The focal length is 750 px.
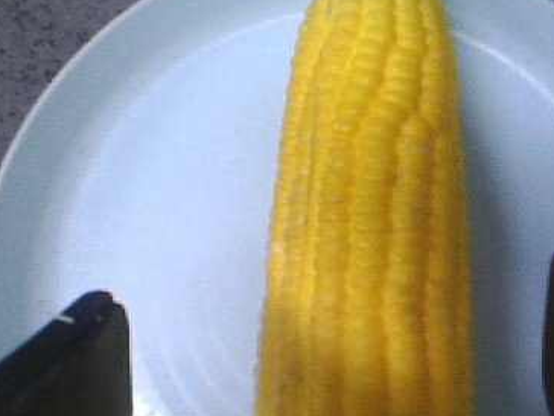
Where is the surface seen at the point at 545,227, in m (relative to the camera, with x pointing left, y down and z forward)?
(-0.072, 0.005, 0.198)

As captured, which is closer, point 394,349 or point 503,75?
point 394,349

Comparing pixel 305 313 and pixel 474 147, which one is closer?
pixel 305 313

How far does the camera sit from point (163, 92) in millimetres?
217

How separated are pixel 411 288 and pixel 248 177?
2.74 inches

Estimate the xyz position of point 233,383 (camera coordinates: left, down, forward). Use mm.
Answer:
(11, 45, 202)

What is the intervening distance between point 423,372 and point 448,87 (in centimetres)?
6.3

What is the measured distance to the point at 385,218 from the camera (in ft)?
0.524

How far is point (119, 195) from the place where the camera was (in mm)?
214

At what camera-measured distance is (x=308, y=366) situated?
0.518 ft

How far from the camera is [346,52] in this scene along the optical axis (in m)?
0.170

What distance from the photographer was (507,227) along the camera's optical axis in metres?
0.201

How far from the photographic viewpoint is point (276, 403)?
0.162 m

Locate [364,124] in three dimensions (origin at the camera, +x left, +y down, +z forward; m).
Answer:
(-0.019, -0.018, 0.164)

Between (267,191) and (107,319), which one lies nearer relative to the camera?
(107,319)

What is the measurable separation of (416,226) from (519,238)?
0.054m

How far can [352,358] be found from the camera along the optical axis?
0.155 m

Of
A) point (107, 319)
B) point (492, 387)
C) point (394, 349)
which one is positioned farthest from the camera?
point (492, 387)

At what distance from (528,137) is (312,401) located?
9.6 cm

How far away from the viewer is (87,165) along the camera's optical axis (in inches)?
8.43

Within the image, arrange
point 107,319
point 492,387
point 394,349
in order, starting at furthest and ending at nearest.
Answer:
point 492,387 → point 394,349 → point 107,319

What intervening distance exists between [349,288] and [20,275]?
0.094 meters
